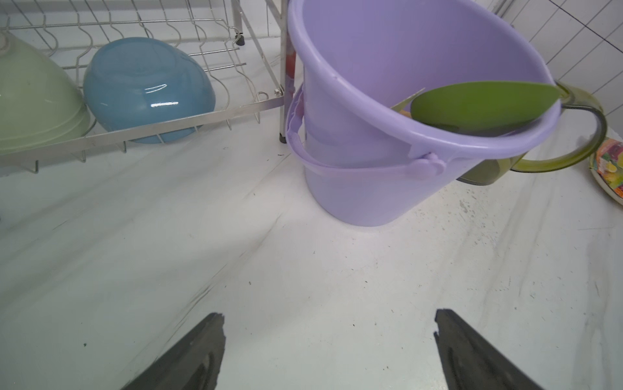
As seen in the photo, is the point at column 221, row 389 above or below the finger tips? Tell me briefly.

The point at column 221, row 389 appears below the finger tips in the photo.

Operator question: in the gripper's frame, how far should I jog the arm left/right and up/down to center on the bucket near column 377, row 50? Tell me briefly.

Go 6.1 centimeters right and 11.3 centimeters up.

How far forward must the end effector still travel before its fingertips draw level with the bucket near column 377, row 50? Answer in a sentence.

Only counting the approach direction, the bucket near column 377, row 50 is forward of the fingertip plane by 21.5 centimeters.

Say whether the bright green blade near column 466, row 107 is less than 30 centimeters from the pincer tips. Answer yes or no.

Yes.

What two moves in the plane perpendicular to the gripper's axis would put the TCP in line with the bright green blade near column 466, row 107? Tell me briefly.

Move the gripper 10.3 centimeters right and 7.0 centimeters up.

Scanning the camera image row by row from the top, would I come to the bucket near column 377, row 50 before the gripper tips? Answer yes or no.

Yes.

